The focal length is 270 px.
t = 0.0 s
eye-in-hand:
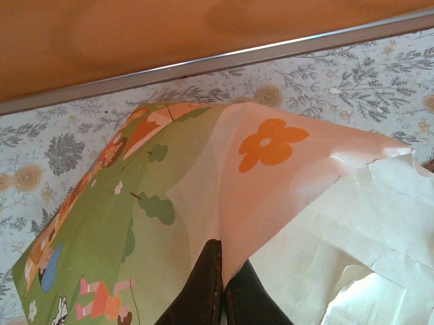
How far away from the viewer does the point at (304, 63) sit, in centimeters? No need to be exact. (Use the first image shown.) It's roughly 39 cm from the lens.
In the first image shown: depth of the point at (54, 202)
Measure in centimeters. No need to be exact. The depth is 35 cm.
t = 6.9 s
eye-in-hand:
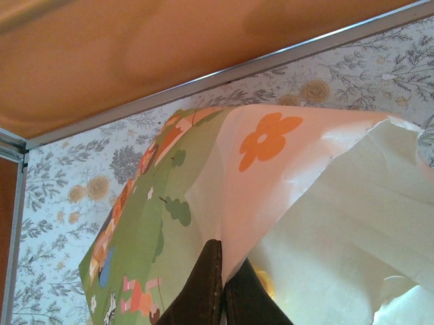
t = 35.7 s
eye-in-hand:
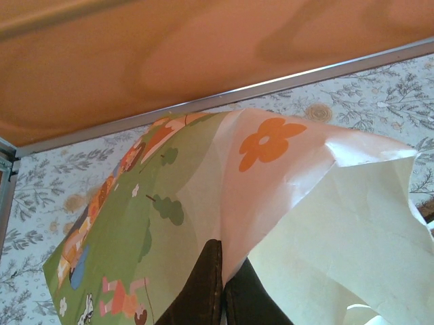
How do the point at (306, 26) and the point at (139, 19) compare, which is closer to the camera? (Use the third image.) I'd say the point at (139, 19).
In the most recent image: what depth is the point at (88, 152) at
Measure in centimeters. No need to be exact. 44 cm from the camera.
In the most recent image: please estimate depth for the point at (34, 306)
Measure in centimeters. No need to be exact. The camera is 34 cm from the point at (34, 306).
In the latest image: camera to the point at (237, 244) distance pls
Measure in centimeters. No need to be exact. I'd estimate 8 cm.
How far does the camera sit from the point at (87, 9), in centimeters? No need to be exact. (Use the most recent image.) It's roughly 32 cm from the lens.
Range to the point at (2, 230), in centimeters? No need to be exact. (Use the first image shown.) Close to 35 cm.
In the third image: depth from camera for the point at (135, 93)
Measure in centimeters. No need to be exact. 44 cm from the camera.
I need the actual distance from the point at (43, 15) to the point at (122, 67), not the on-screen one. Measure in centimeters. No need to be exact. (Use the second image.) About 12 cm, straight-line.
